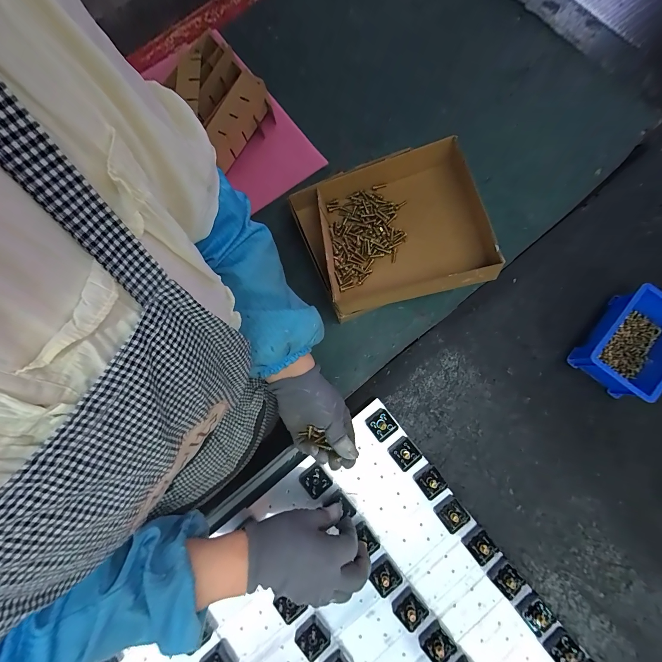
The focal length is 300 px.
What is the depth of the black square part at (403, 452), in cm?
42.8
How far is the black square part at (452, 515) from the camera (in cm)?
41.0
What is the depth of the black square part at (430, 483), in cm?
41.9
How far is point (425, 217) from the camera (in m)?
0.418
